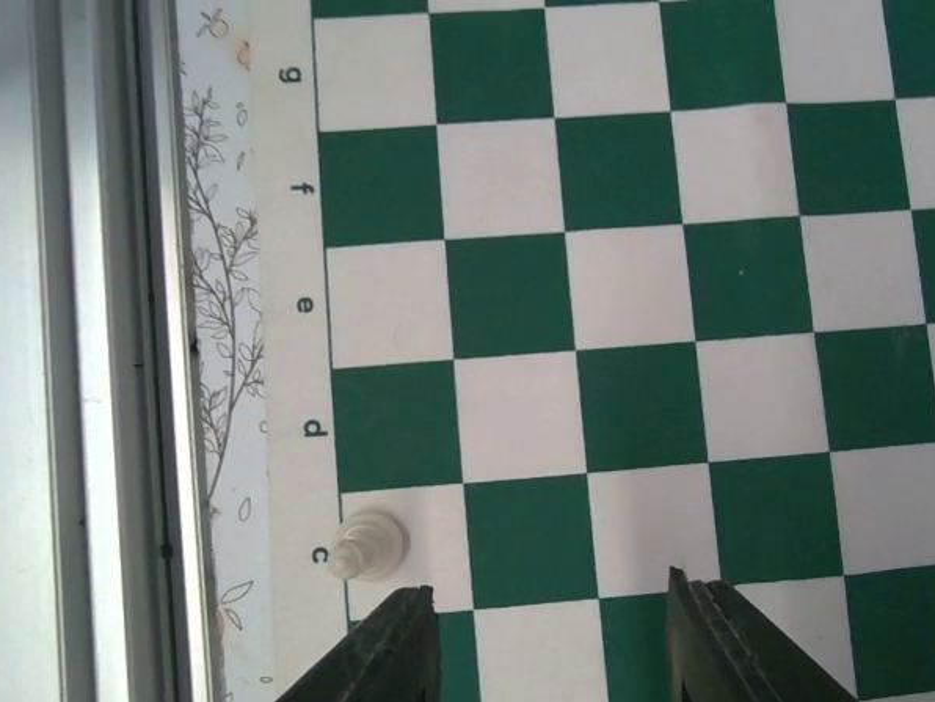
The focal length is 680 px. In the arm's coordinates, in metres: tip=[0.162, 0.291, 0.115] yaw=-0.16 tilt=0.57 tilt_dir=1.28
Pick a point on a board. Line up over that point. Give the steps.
Board: pixel (689, 321)
Going straight down, the gripper lands at: (539, 540)
Error right in the picture: about 0.046 m
Error up in the picture: about 0.066 m
Picture right, in the arm's axes = (cos(yaw), sin(yaw)) = (cos(-0.16), sin(-0.16)) = (0.987, -0.159)
Picture up, in the arm's axes = (-sin(yaw), cos(yaw)) = (0.159, 0.987)
Move = error right * picture right + error up * picture up = 0.046 * (0.987, -0.159) + 0.066 * (0.159, 0.987) = (0.056, 0.058) m
Goal = tip + move = (0.162, 0.291) + (0.056, 0.058) = (0.218, 0.349) m
Distance to move = sqrt(0.056^2 + 0.058^2) = 0.081 m
Lined up before moving (within 0.02 m)? 0.081 >= 0.02, so no
